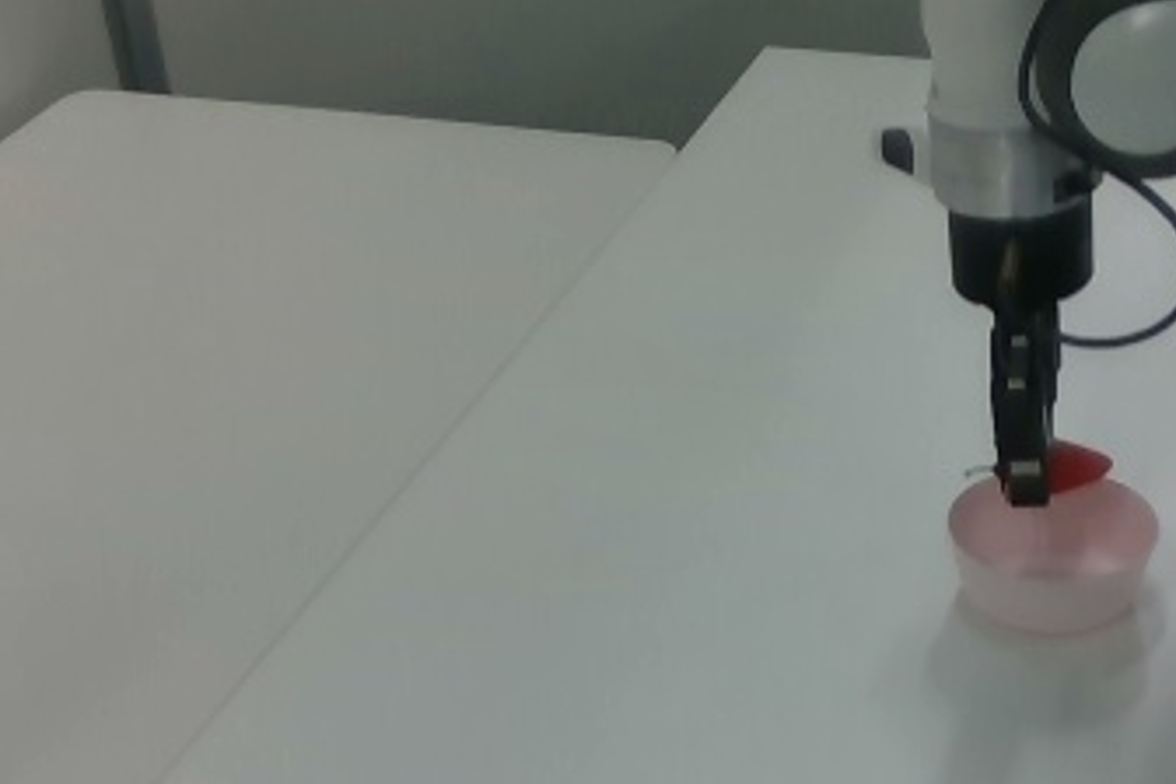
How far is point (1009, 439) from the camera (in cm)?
114.3
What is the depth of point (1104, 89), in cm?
92.7
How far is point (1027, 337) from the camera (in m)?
1.117
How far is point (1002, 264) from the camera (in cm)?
109.5
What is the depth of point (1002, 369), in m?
1.135
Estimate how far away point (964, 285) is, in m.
1.119
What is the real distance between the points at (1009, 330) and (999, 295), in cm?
2.0
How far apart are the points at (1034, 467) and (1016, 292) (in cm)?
10.8
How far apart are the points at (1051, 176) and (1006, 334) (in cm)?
9.1
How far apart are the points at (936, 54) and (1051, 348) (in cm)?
17.2
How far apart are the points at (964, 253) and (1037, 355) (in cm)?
6.6
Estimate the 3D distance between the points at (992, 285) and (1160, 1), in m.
0.219
